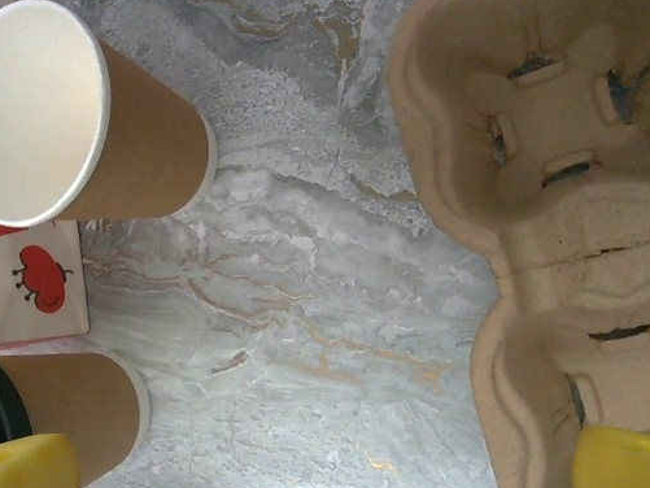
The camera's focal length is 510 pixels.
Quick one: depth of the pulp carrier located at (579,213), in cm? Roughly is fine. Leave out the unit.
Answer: 16
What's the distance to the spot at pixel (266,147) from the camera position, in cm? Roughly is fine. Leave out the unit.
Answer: 26
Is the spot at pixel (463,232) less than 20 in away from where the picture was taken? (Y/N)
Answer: Y
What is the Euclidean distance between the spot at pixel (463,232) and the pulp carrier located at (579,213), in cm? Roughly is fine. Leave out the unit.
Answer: 4
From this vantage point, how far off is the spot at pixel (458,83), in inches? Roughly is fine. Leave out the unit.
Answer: 8
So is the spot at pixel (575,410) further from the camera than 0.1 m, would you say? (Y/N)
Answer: Y
